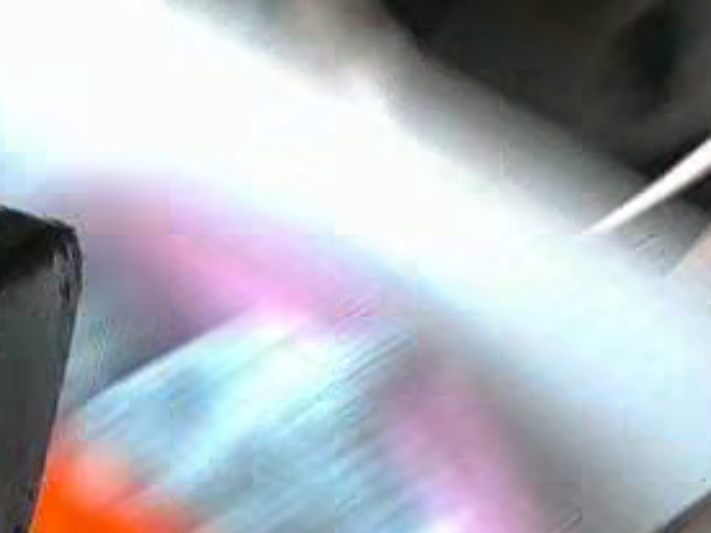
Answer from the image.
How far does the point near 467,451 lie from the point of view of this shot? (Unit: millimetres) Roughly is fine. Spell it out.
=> Three hundred thirty-nine millimetres.
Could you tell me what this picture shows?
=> It's a very blurry close-up of something pale with pink and light-blue patches, with a dark object at the left edge and a patch of bright orange at the bottom left.
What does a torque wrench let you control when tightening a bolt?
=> How much torque is applied
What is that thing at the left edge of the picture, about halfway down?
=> It's a dark, blunt-cornered piece that is probably one of the gripper's fingers.
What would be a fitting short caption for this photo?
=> Motion-blurred close-up in pastel colours
